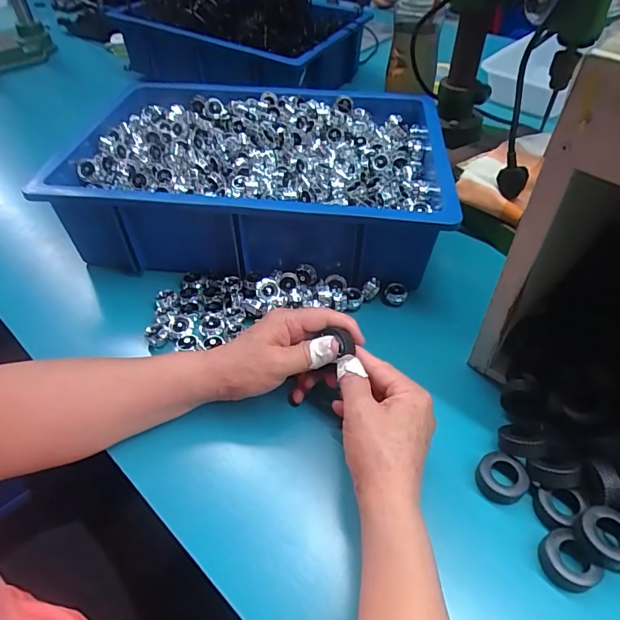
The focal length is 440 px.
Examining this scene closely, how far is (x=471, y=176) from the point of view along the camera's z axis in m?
0.572

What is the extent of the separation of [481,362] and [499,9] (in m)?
0.538

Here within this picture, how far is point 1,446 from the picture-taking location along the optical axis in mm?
346

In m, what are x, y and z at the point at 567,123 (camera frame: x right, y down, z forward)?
(0.156, -0.113, 0.269)

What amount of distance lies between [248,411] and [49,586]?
0.239 meters

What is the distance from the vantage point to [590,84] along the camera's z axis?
25.2 cm

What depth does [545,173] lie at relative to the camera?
300 mm

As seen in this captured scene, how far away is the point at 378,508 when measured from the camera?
0.915ft

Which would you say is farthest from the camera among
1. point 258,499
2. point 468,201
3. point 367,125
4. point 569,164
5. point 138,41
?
point 138,41

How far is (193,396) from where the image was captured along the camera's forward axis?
0.379 meters

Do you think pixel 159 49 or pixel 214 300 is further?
pixel 159 49

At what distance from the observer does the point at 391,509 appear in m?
0.275

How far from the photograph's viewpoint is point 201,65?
1.046m

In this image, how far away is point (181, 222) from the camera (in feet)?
1.613

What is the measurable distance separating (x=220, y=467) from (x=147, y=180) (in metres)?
0.400

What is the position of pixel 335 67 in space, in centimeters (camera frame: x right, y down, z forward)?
(6.4, -62.4, 113.8)

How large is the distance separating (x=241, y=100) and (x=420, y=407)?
23.77 inches

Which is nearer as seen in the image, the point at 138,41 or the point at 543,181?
the point at 543,181

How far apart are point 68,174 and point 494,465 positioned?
592mm

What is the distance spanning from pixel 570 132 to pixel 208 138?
0.536m

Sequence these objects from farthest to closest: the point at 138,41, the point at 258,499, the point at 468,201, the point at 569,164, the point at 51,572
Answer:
the point at 138,41 → the point at 468,201 → the point at 51,572 → the point at 258,499 → the point at 569,164

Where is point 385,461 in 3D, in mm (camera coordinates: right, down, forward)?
(49, 99, 289)

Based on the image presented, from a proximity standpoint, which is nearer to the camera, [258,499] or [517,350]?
[258,499]
